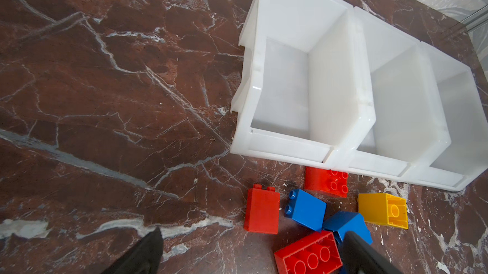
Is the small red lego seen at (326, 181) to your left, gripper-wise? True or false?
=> False
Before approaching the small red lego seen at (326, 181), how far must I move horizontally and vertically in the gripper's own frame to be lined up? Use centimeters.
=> In the gripper's frame, pointing the fingers straight at the small red lego seen at (326, 181) calls for a shift of 9.2 centimeters to the right and 5.7 centimeters down.
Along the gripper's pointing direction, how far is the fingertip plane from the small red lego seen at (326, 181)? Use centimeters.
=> The forward offset of the small red lego seen at (326, 181) from the gripper's fingertips along the gripper's axis is 11.3 centimeters.
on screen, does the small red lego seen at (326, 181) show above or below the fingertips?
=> The small red lego seen at (326, 181) appears above the fingertips in the frame.
